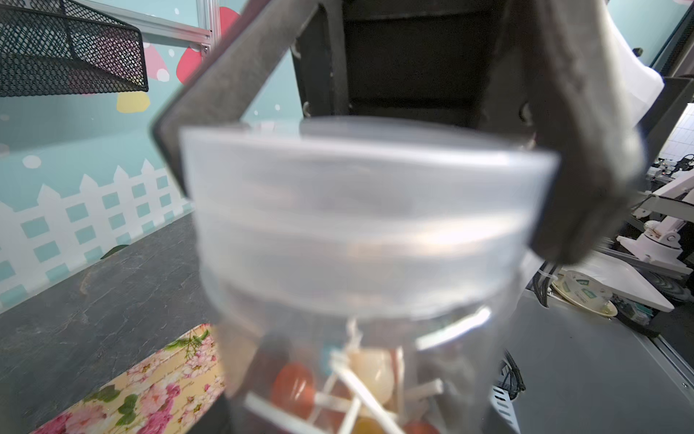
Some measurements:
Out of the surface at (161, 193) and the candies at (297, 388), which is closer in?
the candies at (297, 388)
